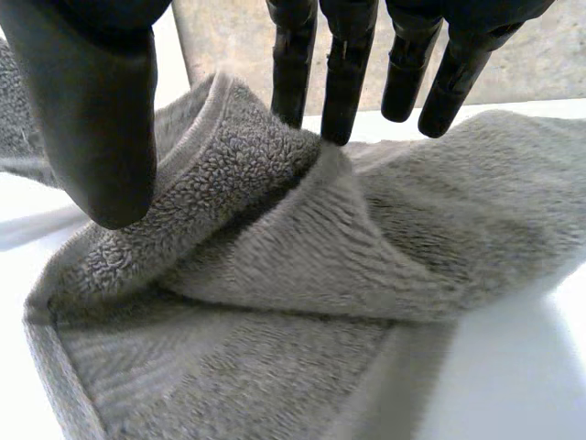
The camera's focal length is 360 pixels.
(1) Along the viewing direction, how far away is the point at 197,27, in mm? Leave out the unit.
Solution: 830
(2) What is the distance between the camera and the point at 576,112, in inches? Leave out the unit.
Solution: 17.8
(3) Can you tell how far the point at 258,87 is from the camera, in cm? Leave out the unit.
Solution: 80.7
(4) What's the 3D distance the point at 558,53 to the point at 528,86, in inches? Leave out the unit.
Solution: 2.1
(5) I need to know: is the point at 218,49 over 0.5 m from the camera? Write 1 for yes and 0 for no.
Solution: 1
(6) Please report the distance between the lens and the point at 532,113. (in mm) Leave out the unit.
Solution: 486
